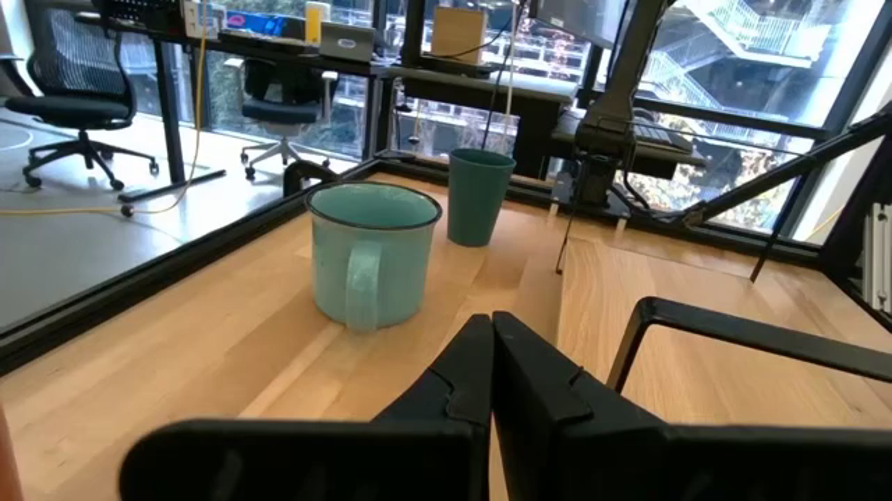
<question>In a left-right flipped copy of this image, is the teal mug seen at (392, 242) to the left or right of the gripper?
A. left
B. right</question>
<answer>B</answer>
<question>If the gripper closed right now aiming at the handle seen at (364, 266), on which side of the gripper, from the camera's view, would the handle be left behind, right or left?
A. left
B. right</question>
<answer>A</answer>
